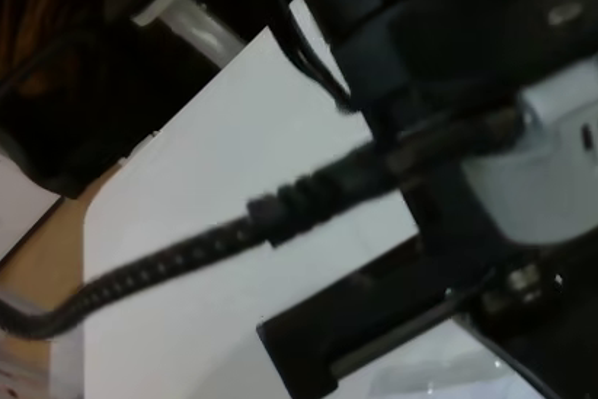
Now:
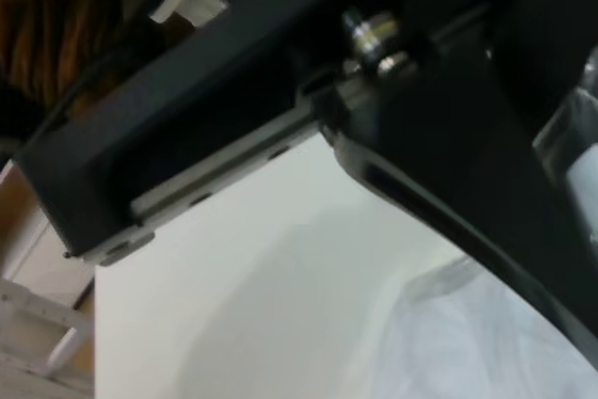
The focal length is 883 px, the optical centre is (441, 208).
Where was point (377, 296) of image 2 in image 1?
[398, 393]
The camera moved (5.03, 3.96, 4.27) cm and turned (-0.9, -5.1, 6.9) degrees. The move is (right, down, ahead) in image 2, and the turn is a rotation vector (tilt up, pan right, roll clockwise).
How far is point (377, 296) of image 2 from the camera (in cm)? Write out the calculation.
Same point in image 1: (398, 393)
Lens distortion: small
With the camera's turn undone = (398, 393) rotated by (0.9, 5.1, -6.9) degrees = (498, 378)
Parallax in x = 498 − 377 = 121 px
Pixels from centre = 498 − 441 = 57 px
Depth = (focal length × move right − pixels from centre × move ahead) / parallax = (883 × 5.03 − 57 × 4.27) / 121 = (4441.49 − 243.39) / 121 = 4198.1 / 121 = 34.7 cm
